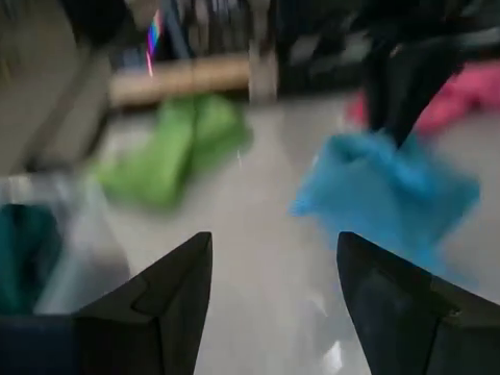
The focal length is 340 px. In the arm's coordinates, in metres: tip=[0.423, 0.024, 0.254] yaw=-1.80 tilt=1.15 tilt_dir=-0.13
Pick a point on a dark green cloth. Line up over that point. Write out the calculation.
Dark green cloth: pixel (1, 290)
Going straight down, the gripper lands: below the picture
Offset right in the picture ≈ -0.243 m
Offset up in the picture ≈ 0.074 m
Picture right, in the arm's axes = (cos(yaw), sin(yaw)) = (cos(-1.80), sin(-1.80)) = (-0.227, -0.974)
Picture up, in the arm's axes = (-sin(yaw), cos(yaw)) = (0.974, -0.227)
Move = offset right × picture right + offset up × picture up = -0.243 × (-0.227, -0.974) + 0.074 × (0.974, -0.227) = (0.127, 0.220) m
New position = tip + move = (0.423, 0.024) + (0.127, 0.220) = (0.550, 0.244) m
Length of the move = √(0.127² + 0.220²) = 0.254 m
Lined up before the move (within 0.02 m)? 0.254 ≥ 0.02, so no
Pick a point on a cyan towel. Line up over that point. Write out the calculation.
Cyan towel: pixel (381, 192)
Going straight down, the gripper lands: below the picture
Offset right in the picture ≈ 0.067 m
Offset up in the picture ≈ 0.111 m
Picture right, in the arm's axes = (cos(yaw), sin(yaw)) = (cos(-1.80), sin(-1.80)) = (-0.227, -0.974)
Picture up, in the arm's axes = (-sin(yaw), cos(yaw)) = (0.974, -0.227)
Move = offset right × picture right + offset up × picture up = 0.067 × (-0.227, -0.974) + 0.111 × (0.974, -0.227) = (0.093, -0.090) m
New position = tip + move = (0.423, 0.024) + (0.093, -0.090) = (0.516, -0.066) m
Length of the move = √(0.093² + (-0.090)²) = 0.129 m
Lined up before the move (within 0.02 m)? 0.129 ≥ 0.02, so no
